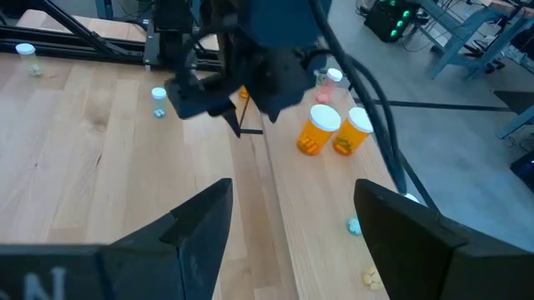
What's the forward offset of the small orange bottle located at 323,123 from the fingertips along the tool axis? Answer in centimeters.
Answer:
26.2
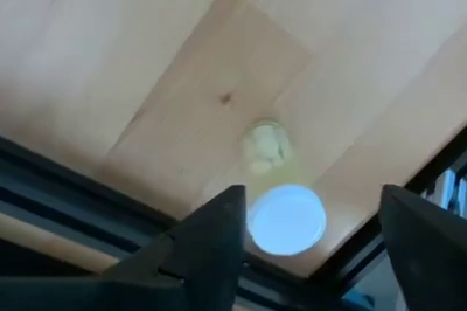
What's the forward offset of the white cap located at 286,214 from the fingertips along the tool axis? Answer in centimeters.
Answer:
1.5
